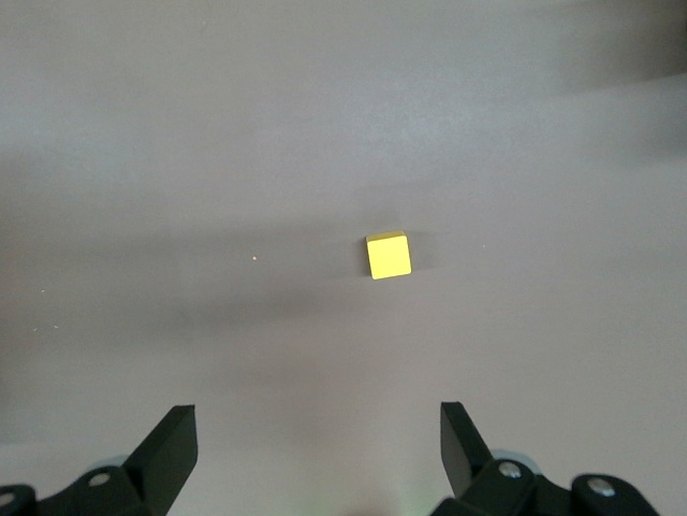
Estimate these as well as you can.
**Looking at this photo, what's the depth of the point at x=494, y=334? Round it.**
~59 centimetres

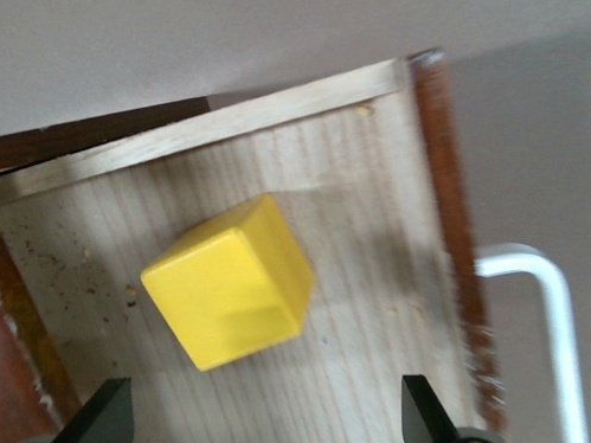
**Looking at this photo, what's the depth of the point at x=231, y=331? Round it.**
~16 centimetres

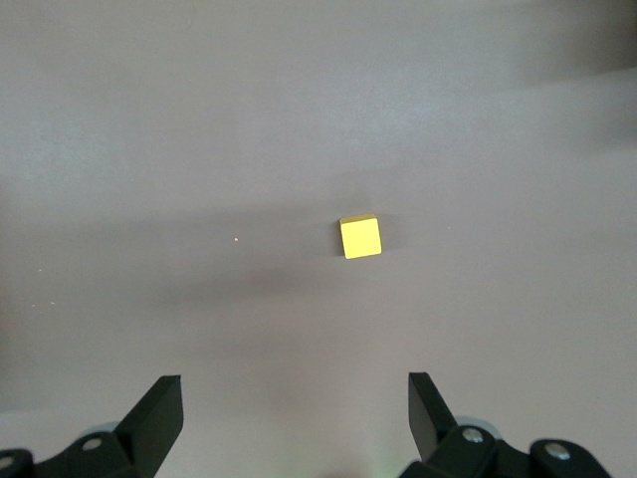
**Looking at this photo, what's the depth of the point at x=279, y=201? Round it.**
~56 centimetres

